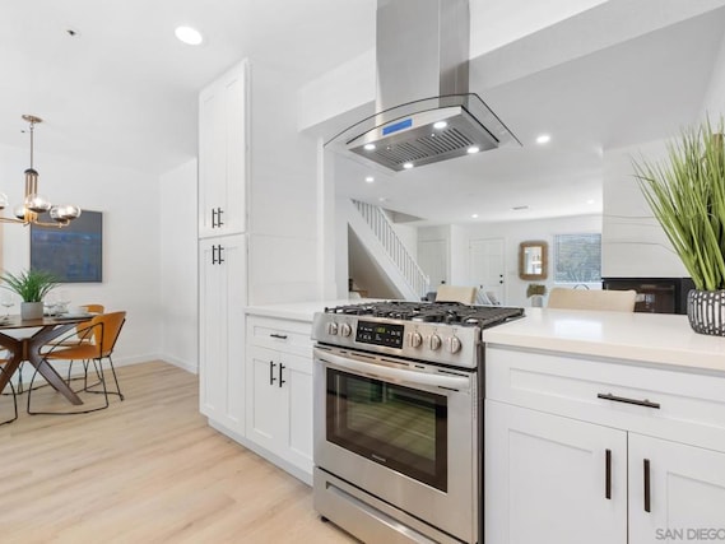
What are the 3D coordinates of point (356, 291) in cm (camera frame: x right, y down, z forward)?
(-12, 36, 691)

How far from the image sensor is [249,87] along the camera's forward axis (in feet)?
7.57

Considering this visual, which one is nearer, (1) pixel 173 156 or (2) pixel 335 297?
(2) pixel 335 297

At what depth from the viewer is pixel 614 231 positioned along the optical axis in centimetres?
375

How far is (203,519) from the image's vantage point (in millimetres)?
1651

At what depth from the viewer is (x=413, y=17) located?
1.65 metres

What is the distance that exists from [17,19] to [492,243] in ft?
30.3

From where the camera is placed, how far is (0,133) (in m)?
3.22

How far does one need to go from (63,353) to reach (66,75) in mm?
2136

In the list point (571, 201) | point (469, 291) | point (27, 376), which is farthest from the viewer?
point (571, 201)

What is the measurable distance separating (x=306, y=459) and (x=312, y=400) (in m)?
0.34

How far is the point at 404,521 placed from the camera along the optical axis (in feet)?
4.56

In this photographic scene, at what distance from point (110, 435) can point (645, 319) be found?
3.22 meters

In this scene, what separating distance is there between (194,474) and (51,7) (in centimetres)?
254

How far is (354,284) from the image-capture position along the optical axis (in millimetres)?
7596

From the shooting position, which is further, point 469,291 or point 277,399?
point 469,291

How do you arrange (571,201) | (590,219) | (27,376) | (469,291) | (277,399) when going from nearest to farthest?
(277,399), (469,291), (27,376), (571,201), (590,219)

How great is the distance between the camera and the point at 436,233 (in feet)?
33.0

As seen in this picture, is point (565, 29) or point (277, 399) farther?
point (277, 399)

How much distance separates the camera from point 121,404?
3.03 metres

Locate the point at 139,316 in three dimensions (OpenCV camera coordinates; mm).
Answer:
(-2719, 544, 4398)

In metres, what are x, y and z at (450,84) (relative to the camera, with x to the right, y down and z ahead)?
(0.39, -0.84, 1.63)

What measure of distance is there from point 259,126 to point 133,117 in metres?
1.46
